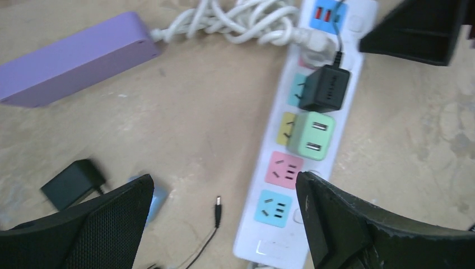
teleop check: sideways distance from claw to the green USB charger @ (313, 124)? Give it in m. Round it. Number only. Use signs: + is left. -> -0.07
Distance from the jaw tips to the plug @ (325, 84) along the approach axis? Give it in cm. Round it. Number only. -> 9
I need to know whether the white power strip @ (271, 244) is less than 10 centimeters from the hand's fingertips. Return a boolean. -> False
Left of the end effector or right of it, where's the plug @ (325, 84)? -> right
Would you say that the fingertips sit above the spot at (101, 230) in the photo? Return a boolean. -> True
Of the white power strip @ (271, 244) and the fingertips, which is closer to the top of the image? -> The fingertips
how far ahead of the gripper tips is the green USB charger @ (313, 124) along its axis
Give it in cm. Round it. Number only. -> 6
